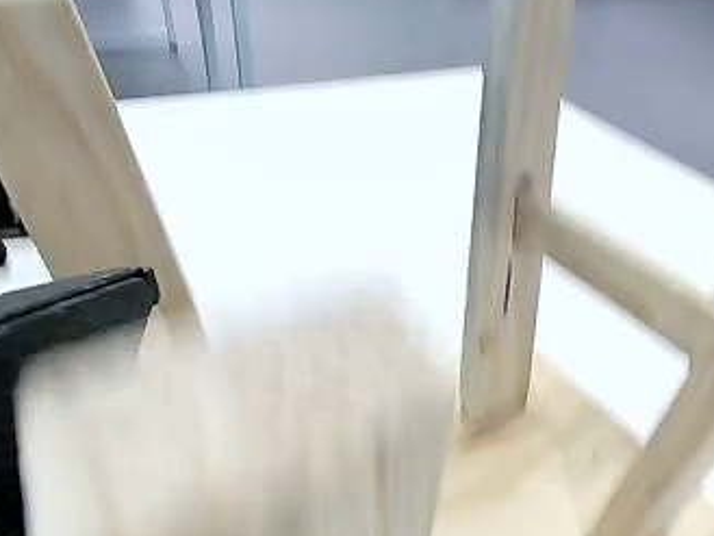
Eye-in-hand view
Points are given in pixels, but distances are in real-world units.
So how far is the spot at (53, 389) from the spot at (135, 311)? Around 2.3 centimetres.
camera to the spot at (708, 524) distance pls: Around 28.3 centimetres.
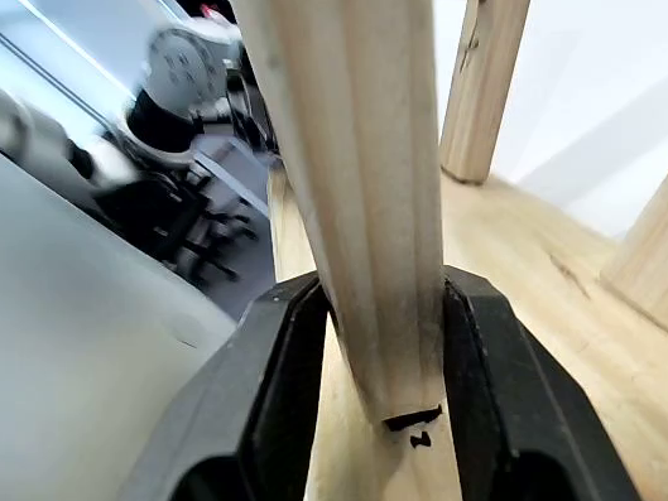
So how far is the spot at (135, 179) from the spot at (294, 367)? Around 35.0 centimetres.
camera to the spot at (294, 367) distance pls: Around 7.0 centimetres.
